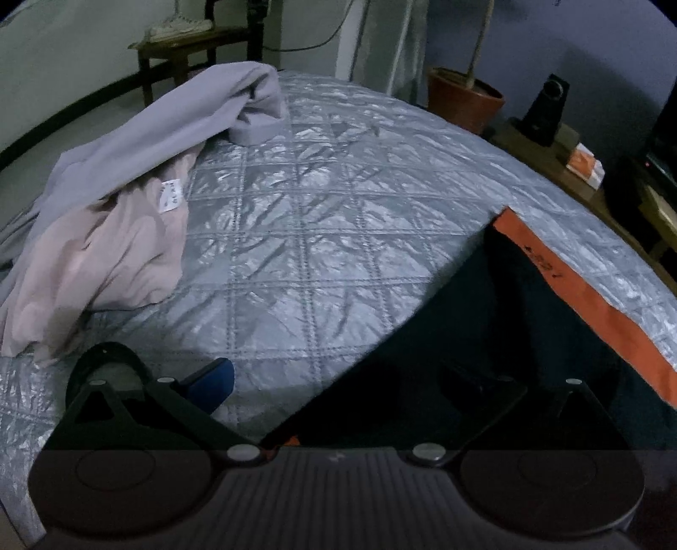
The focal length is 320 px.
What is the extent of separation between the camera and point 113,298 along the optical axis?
17.8cm

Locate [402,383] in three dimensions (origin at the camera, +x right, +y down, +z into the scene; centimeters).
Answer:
(4.2, 4.5, 17.9)

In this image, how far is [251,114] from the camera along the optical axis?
287 millimetres

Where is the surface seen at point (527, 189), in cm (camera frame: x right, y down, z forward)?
(23.1, -13.6, 31.0)

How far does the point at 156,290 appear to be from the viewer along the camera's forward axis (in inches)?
7.76

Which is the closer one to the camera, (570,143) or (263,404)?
(263,404)

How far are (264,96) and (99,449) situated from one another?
32.0 cm

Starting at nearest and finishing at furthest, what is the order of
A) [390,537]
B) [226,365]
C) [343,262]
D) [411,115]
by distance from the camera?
[390,537]
[226,365]
[343,262]
[411,115]

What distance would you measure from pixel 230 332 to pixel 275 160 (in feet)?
0.623

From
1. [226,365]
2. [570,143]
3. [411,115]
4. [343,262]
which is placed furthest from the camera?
[570,143]

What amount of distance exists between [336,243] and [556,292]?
0.190 m

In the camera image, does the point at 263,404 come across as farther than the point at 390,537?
Yes

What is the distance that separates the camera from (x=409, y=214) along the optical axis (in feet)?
0.878

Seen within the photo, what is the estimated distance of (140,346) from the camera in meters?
0.186

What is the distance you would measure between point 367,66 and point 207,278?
2.676 feet

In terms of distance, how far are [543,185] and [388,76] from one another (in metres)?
0.600

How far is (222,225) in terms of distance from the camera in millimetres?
245

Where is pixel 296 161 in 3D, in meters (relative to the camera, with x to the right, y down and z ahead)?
(-0.033, -0.142, 0.297)

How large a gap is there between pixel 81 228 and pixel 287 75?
440mm

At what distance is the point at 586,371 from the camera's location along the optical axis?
182 mm

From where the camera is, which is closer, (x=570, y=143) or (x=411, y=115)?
(x=411, y=115)

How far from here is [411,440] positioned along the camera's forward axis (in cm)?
15.8

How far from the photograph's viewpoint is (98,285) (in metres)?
0.165
